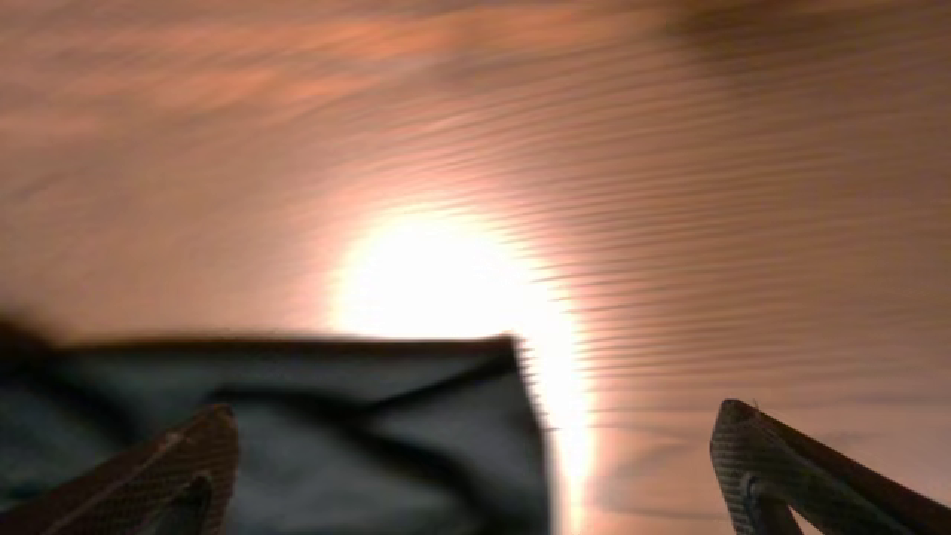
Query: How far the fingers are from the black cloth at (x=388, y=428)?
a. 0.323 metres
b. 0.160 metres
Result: b
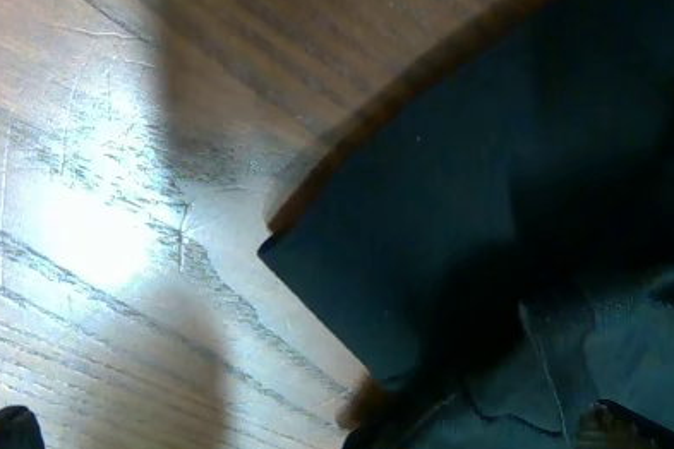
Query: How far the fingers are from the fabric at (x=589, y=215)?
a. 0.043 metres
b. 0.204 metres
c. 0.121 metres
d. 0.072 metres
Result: c
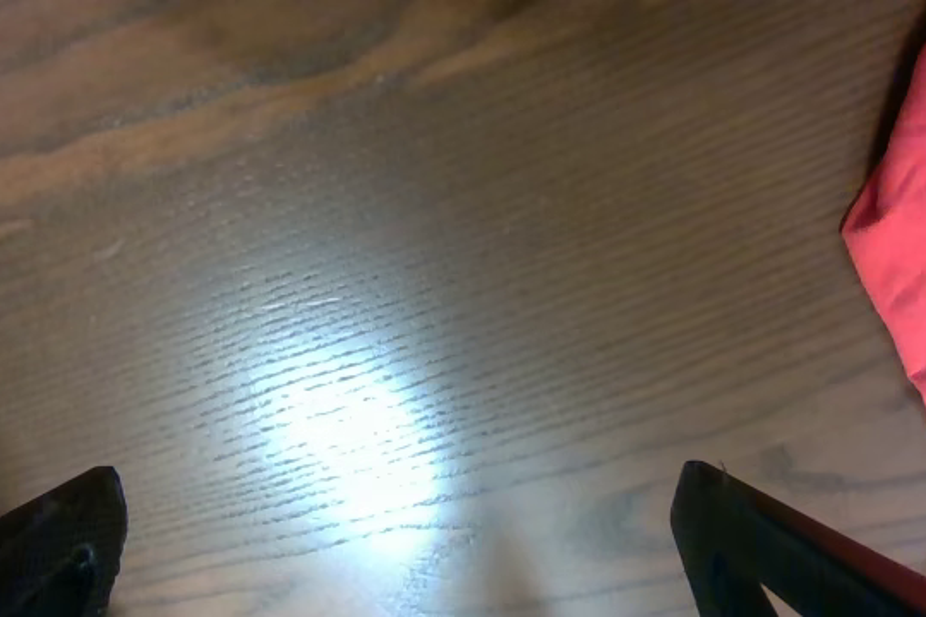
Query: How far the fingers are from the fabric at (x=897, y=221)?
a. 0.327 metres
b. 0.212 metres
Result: b
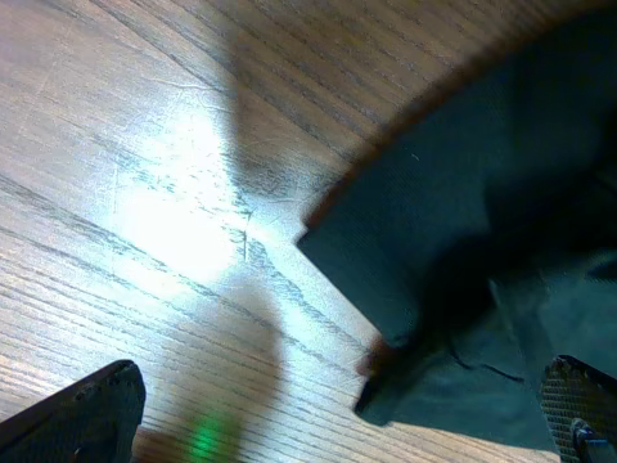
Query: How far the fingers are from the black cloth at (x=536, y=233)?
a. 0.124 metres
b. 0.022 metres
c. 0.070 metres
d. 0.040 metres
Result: a
